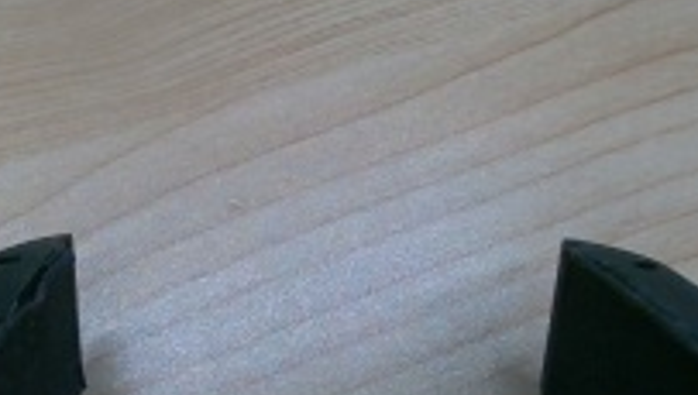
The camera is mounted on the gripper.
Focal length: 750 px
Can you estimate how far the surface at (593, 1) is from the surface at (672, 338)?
Roughly 9.9 cm in a straight line.

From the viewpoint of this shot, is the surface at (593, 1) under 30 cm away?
Yep

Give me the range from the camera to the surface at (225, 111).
13.1 cm or so.

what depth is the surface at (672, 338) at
The surface at (672, 338) sits about 7.4 cm away.

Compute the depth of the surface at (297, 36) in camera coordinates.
I'd estimate 14.3 cm.

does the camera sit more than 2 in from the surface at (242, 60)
Yep

